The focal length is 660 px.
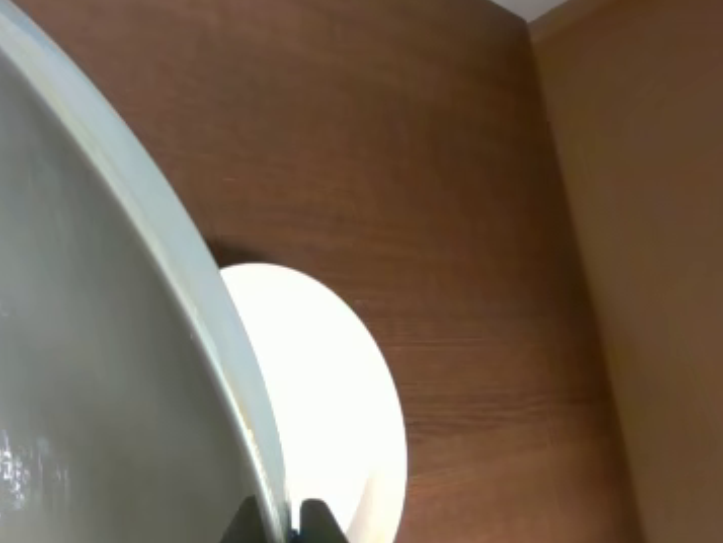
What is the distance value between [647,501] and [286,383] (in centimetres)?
43.9

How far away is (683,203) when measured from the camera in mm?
651

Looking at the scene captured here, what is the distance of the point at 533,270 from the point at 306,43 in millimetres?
295

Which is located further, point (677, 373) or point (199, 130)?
point (677, 373)

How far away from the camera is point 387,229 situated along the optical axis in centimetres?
49.2

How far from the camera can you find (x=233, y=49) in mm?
429

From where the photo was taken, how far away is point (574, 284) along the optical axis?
67.7cm

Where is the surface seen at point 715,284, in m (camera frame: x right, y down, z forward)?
(0.314, 0.012, 0.628)

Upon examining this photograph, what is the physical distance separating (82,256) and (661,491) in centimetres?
65.7

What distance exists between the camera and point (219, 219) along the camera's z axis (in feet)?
1.247

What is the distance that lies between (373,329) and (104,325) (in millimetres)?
341

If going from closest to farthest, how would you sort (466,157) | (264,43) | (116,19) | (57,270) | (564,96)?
(57,270) → (116,19) → (264,43) → (466,157) → (564,96)

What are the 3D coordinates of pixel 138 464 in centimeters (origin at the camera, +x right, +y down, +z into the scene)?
(-4.3, 3.8, 12.3)

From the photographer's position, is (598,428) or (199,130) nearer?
(199,130)

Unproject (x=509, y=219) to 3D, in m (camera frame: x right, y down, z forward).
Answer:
(0.132, -0.047, 0.622)

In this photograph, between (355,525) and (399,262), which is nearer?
(355,525)

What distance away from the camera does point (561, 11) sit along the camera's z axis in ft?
2.444

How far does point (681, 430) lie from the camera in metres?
0.636

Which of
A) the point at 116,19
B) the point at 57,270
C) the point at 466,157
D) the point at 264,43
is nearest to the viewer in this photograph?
the point at 57,270

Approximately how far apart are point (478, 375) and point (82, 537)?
416 millimetres

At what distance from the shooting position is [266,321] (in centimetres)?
37.8

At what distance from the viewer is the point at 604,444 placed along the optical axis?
2.075ft

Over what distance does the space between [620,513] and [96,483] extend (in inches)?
23.36
